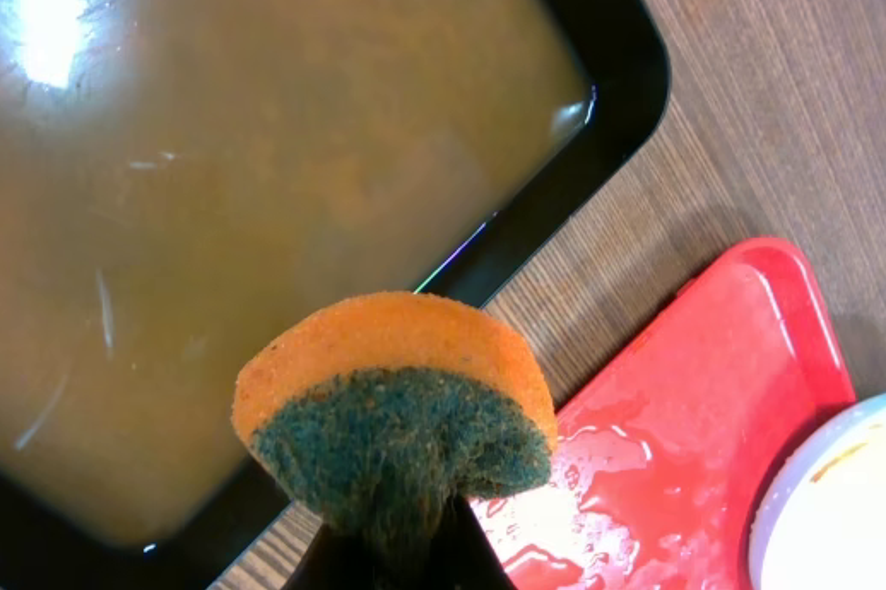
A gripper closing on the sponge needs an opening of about 1.6 inches.
